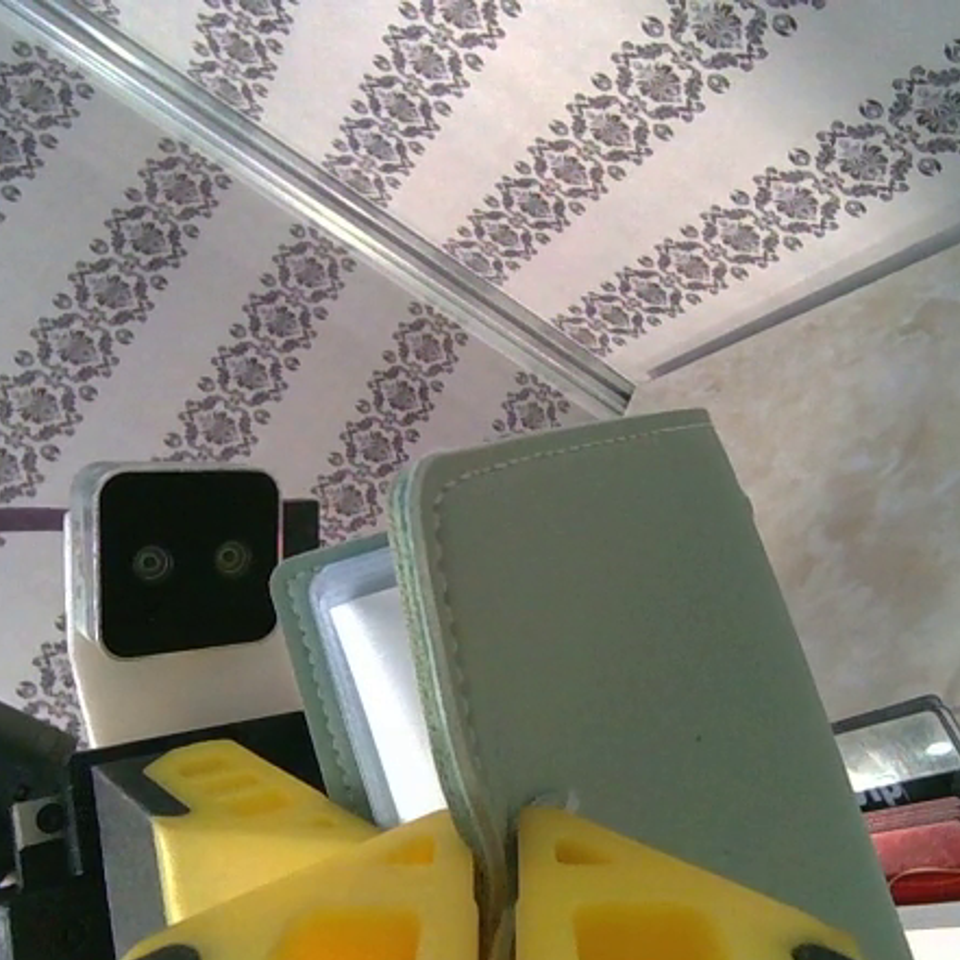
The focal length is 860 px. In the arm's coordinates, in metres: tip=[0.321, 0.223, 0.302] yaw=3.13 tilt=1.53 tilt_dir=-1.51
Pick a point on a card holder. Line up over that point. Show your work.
Card holder: at (604, 647)
Where the gripper would land: right of the image
Gap right in the image ≈ 0.019 m (as if seen from straight overhead; perspective puts the point's pixel left of the landing spot)
Gap up in the image ≈ 0.019 m
Image right, in the arm's axes = (cos(yaw), sin(yaw)) = (cos(3.13), sin(3.13)) = (-1.000, 0.012)
Image up, in the arm's axes = (-sin(yaw), cos(yaw)) = (-0.012, -1.000)
Move = gap right × image right + gap up × image up = 0.019 × (-1.000, 0.012) + 0.019 × (-0.012, -1.000) = (-0.019, -0.019) m
New position = tip + move = (0.321, 0.223) + (-0.019, -0.019) = (0.302, 0.204) m
Length of the move = √((-0.019)² + (-0.019)²) = 0.027 m
Lined up before moving (within 0.02 m)? 0.027 ≥ 0.02, so no
